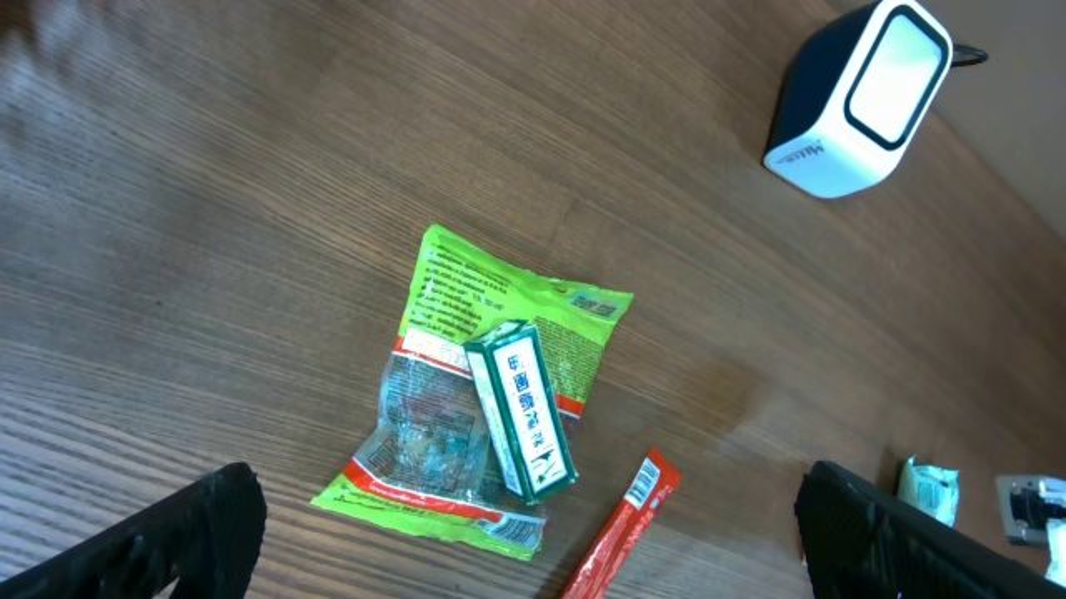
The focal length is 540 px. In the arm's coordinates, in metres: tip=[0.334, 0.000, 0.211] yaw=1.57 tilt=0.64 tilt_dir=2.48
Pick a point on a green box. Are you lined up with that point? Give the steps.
Green box: pixel (505, 356)
Going straight down, the gripper lands at: (362, 372)
Offset right in the image: about 0.066 m
Offset up in the image: about 0.010 m
Image right, in the arm's axes = (cos(yaw), sin(yaw)) = (cos(1.57), sin(1.57)) = (0.001, 1.000)
Image up, in the arm's axes = (-sin(yaw), cos(yaw)) = (-1.000, 0.001)
Move = offset right * image right + offset up * image up = 0.066 * (0.001, 1.000) + 0.010 * (-1.000, 0.001) = (-0.010, 0.066) m
Goal = tip + move = (0.334, 0.000) + (-0.010, 0.066) = (0.324, 0.066) m
Distance to move = sqrt((-0.010)^2 + 0.066^2) = 0.067 m
Lined up (within 0.02 m)? 0.067 >= 0.02, so no
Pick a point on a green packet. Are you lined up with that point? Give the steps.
Green packet: pixel (420, 485)
Going straight down, the gripper lands at: (362, 372)
Offset right in the image: about 0.027 m
Offset up in the image: about -0.057 m
Image right, in the arm's axes = (cos(yaw), sin(yaw)) = (cos(1.57), sin(1.57)) = (0.001, 1.000)
Image up, in the arm's axes = (-sin(yaw), cos(yaw)) = (-1.000, 0.001)
Move = offset right * image right + offset up * image up = 0.027 * (0.001, 1.000) + (-0.057) * (-1.000, 0.001) = (0.057, 0.027) m
Goal = tip + move = (0.334, 0.000) + (0.057, 0.027) = (0.391, 0.027) m
Distance to move = sqrt(0.057^2 + 0.027^2) = 0.063 m
Lined up (within 0.02 m)? 0.063 >= 0.02, so no
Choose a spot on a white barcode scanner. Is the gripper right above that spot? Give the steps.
White barcode scanner: pixel (868, 69)
Going straight down, the gripper lands at: (362, 372)
Offset right in the image: about 0.324 m
Offset up in the image: about 0.207 m
Image right, in the arm's axes = (cos(yaw), sin(yaw)) = (cos(1.57), sin(1.57)) = (0.001, 1.000)
Image up, in the arm's axes = (-sin(yaw), cos(yaw)) = (-1.000, 0.001)
Move = offset right * image right + offset up * image up = 0.324 * (0.001, 1.000) + 0.207 * (-1.000, 0.001) = (-0.207, 0.324) m
Goal = tip + move = (0.334, 0.000) + (-0.207, 0.324) = (0.127, 0.324) m
Distance to move = sqrt((-0.207)^2 + 0.324^2) = 0.384 m
Lined up (within 0.02 m)? 0.384 >= 0.02, so no
